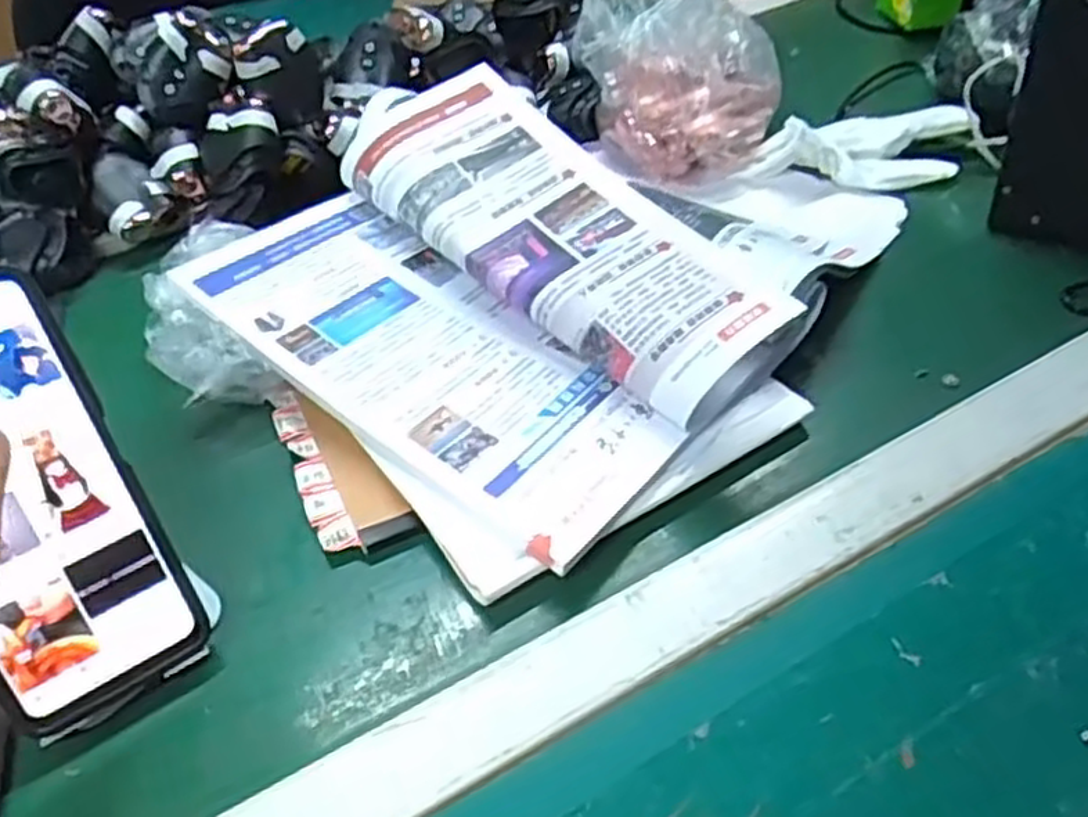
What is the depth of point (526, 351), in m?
0.471
